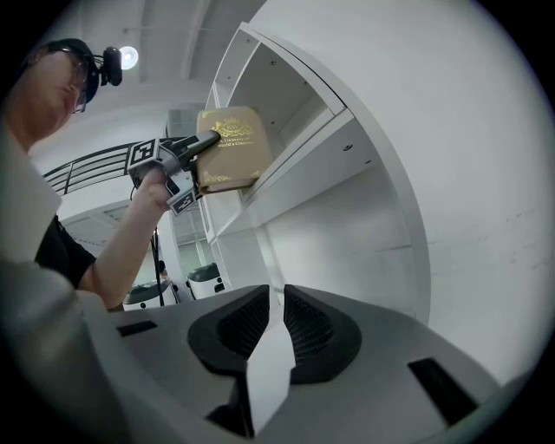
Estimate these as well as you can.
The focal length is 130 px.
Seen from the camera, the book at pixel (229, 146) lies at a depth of 0.248m.
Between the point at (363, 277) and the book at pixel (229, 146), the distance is 0.528m.
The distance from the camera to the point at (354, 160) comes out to 0.219m.
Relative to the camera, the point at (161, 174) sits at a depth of 0.181m.
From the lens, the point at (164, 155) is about 0.172m away.
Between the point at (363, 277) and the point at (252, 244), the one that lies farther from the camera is the point at (252, 244).
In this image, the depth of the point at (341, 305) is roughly 0.068m.
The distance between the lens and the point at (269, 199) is 0.300m.
